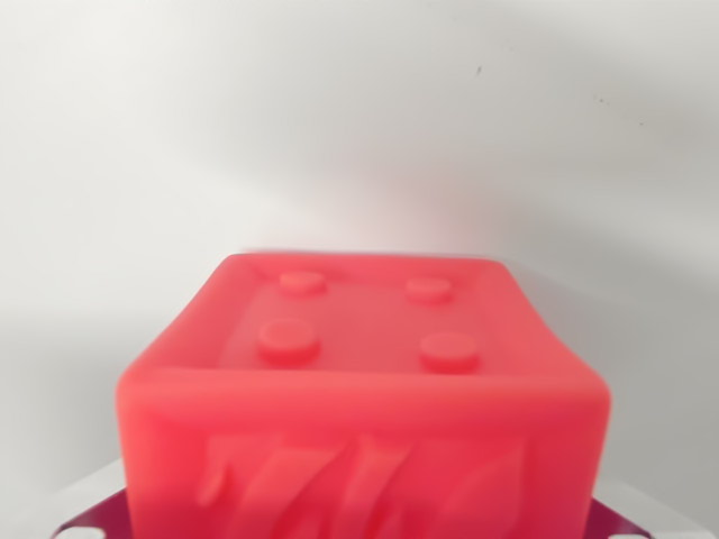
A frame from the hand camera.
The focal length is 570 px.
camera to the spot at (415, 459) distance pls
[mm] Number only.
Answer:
67
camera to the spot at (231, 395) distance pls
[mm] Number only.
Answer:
64
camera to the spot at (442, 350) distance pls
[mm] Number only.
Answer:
71
